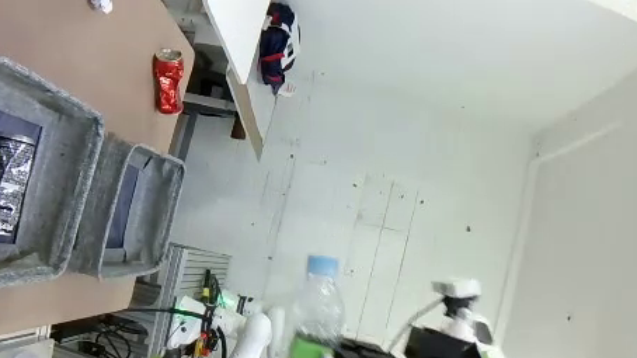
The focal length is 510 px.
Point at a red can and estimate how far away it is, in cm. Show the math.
Pixel: (167, 59)
Edge pixels: (168, 49), (168, 113)
Apparent size = 113 - 49 = 64 px
True size ~ 12.6 cm
Depth = focal length * true size / apparent size = 510 * 12.6 / 64 = 100.4 cm
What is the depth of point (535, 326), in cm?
305.5
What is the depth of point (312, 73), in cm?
380.9
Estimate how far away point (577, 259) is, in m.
2.65
